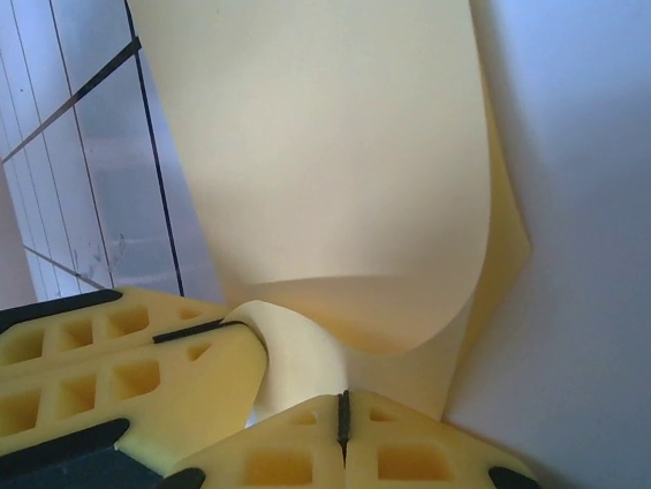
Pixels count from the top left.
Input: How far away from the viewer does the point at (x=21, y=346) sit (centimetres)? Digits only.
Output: 11.2
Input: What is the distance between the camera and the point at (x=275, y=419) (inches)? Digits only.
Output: 3.1
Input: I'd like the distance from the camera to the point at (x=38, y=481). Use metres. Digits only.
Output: 0.084
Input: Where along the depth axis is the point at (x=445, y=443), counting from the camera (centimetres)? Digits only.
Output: 6.9
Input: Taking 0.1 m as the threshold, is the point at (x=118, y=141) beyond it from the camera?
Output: yes
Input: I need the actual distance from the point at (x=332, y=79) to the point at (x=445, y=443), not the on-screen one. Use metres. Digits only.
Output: 0.063
